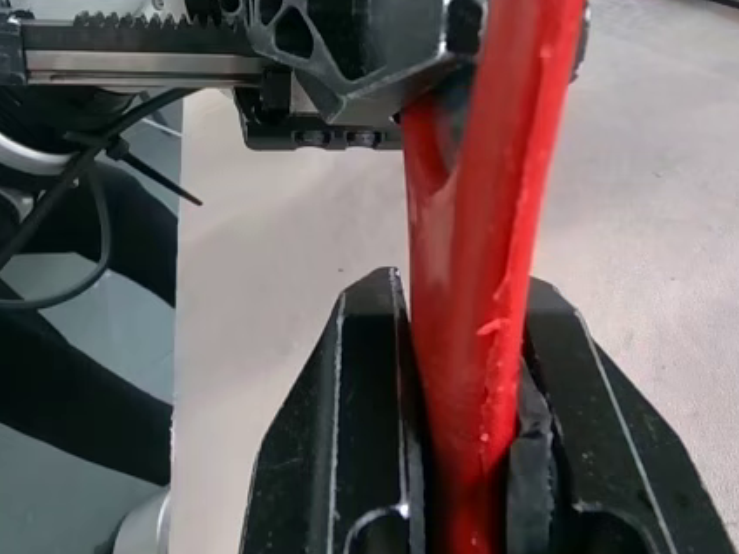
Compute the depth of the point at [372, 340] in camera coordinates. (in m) 0.071 metres.
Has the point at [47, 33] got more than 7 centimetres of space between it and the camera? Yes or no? Yes.
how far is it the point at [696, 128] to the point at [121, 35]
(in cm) 17.2 centimetres.
